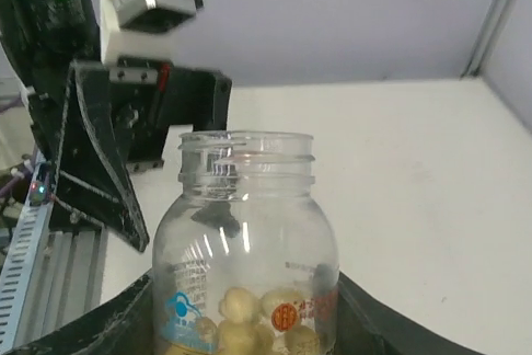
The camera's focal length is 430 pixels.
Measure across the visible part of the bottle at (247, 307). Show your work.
Real size ≈ 4.6 cm
Endpoints: (154, 307), (335, 307)
Size in the image = 335 - 154 = 181 px
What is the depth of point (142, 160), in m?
0.36
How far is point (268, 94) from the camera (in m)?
0.80
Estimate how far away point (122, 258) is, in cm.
54.1
